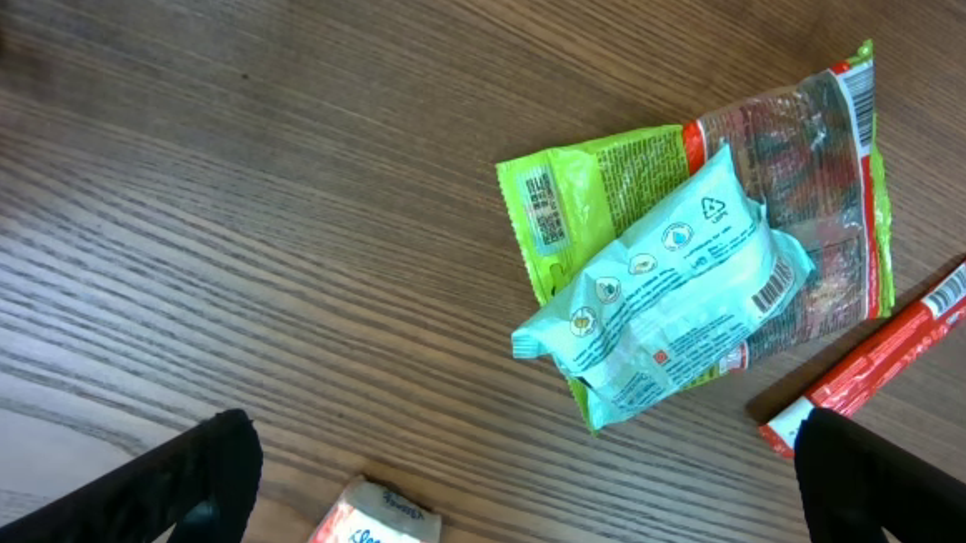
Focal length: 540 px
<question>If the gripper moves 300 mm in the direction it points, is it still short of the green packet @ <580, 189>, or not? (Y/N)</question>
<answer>N.</answer>
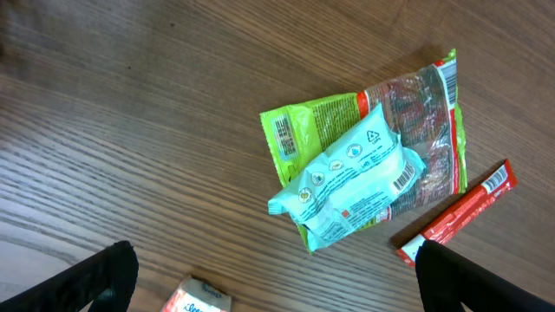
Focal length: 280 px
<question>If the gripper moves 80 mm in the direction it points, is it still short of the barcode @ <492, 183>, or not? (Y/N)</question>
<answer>Y.</answer>
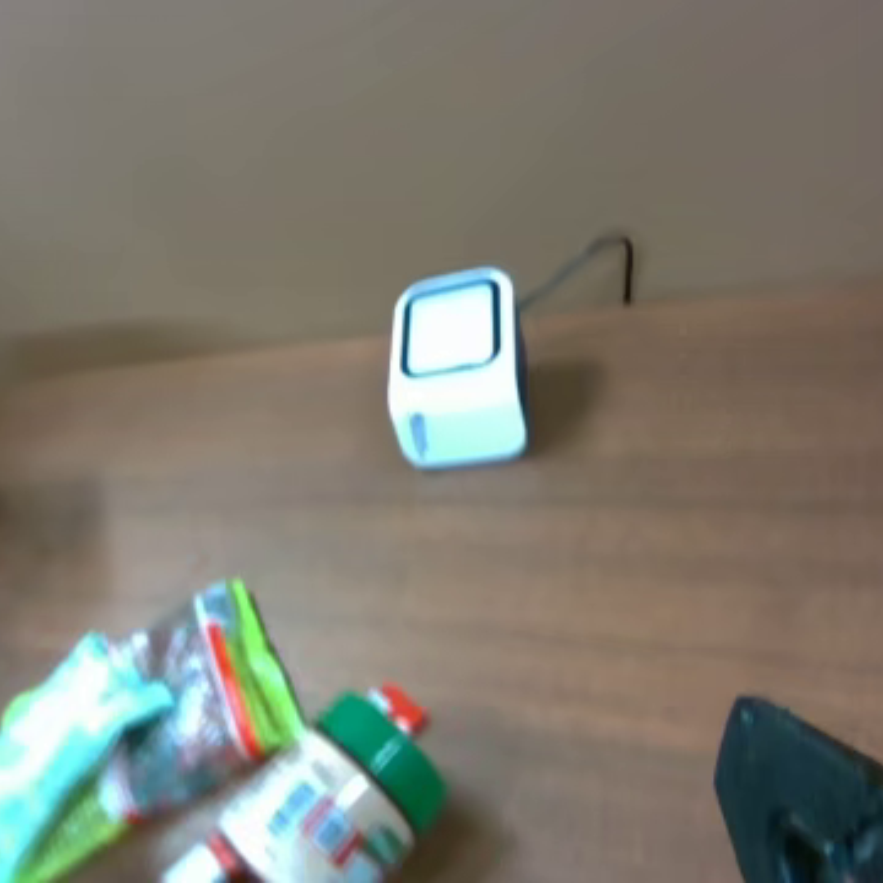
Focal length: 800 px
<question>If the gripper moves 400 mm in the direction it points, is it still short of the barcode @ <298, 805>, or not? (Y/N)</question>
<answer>N.</answer>
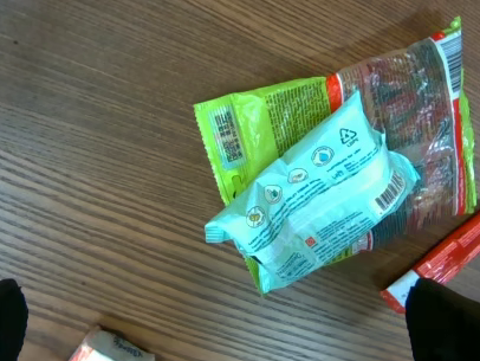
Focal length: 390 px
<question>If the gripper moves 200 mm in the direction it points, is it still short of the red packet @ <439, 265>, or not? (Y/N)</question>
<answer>N.</answer>
